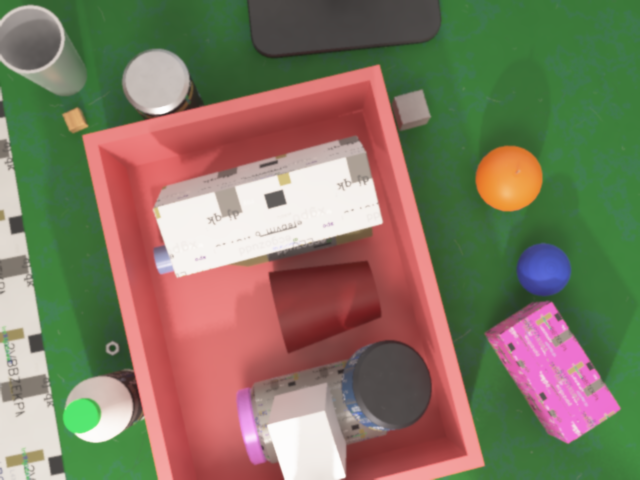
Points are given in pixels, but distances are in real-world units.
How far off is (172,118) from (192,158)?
11.8 cm

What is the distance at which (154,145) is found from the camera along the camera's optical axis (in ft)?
2.654

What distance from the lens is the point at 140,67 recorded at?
76.3cm

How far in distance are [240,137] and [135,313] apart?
0.783 feet

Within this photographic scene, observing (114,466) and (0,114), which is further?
(0,114)

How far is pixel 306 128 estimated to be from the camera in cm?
88.0

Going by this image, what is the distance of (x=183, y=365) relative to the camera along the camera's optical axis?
852 mm

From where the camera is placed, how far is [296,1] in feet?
2.913

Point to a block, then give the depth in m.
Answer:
(75, 120), 0.866 m

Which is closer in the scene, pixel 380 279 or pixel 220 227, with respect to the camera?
pixel 220 227

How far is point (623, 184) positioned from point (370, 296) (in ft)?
1.087

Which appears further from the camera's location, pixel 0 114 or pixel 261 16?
pixel 0 114

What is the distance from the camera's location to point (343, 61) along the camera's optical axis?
35.10 inches

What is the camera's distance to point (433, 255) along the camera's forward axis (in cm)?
87.0

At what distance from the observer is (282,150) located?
877 mm

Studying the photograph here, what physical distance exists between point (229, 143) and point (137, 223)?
136 mm

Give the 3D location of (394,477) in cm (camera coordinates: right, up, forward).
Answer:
(7.0, -22.3, 72.8)

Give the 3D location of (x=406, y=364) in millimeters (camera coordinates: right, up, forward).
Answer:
(84, -120, 749)
